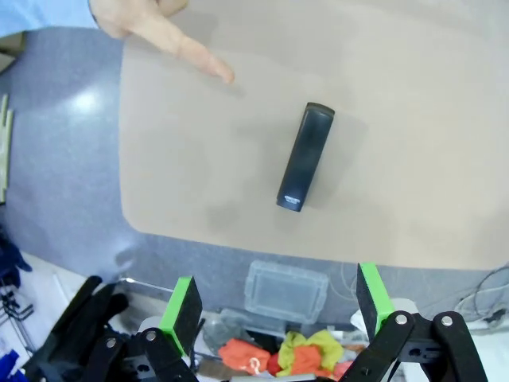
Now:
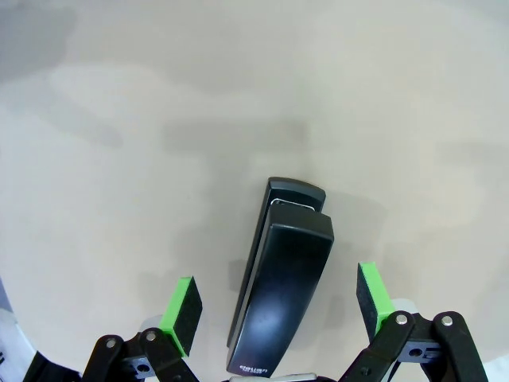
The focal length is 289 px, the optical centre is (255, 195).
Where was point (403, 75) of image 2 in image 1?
[379, 57]
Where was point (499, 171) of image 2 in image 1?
[444, 115]
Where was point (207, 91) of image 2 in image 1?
[282, 59]
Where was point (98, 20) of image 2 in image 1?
[223, 15]
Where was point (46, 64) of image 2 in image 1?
[188, 33]
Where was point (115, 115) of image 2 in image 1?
[232, 66]
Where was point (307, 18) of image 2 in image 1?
[331, 28]
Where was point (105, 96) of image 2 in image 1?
[227, 56]
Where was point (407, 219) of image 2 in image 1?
[381, 132]
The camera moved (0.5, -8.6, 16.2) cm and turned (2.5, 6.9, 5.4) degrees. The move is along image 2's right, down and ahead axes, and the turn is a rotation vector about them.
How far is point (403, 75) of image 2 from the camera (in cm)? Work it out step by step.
Same point in image 1: (379, 57)
Lens distortion: too large to triangulate
Estimated depth ≈ 14.4 cm
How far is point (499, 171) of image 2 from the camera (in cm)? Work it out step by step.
Same point in image 1: (444, 115)
Lens distortion: too large to triangulate
Estimated depth ≈ 15.4 cm
